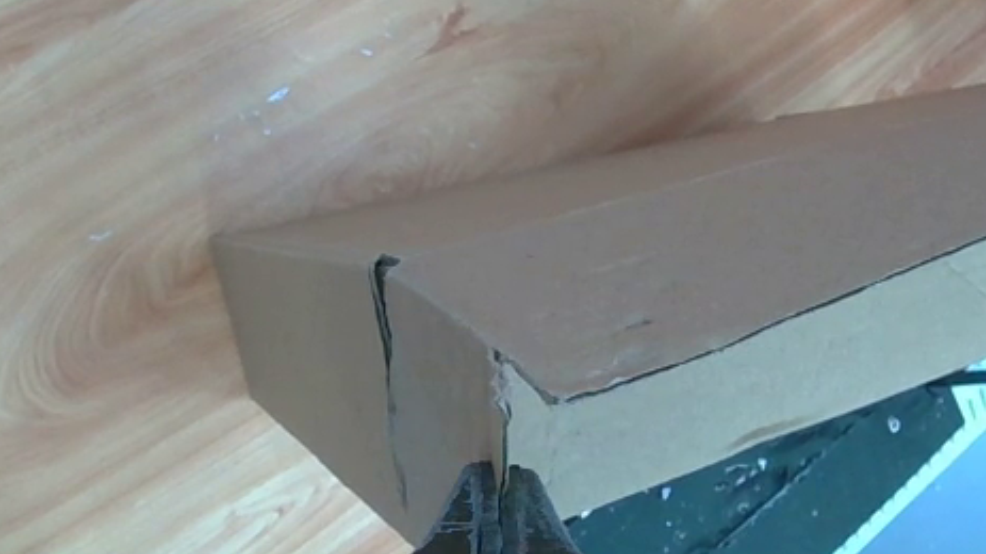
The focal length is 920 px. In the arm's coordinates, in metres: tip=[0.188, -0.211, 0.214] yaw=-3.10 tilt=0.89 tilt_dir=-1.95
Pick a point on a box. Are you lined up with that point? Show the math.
Box: at (595, 320)
Going straight down, the gripper lands at: (405, 439)
Offset right in the image ≈ 0.009 m
Offset up in the image ≈ 0.027 m
Image right, in the arm's axes = (cos(yaw), sin(yaw)) = (cos(-3.10), sin(-3.10)) = (-0.999, -0.042)
Image up, in the arm's axes = (-sin(yaw), cos(yaw)) = (0.042, -0.999)
Move = offset right × image right + offset up × image up = 0.009 × (-0.999, -0.042) + 0.027 × (0.042, -0.999) = (-0.008, -0.027) m
Target = tip + move = (0.188, -0.211) + (-0.008, -0.027) = (0.180, -0.238) m
Distance to move = √((-0.008)² + (-0.027)²) = 0.028 m
Lined up (within 0.02 m)? 0.028 ≥ 0.02, so no
